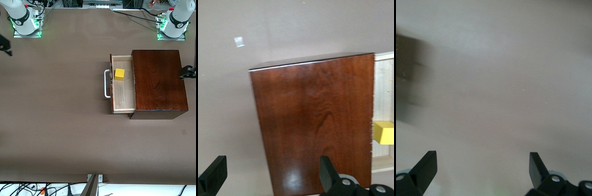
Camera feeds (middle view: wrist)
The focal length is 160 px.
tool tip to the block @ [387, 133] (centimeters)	37.0
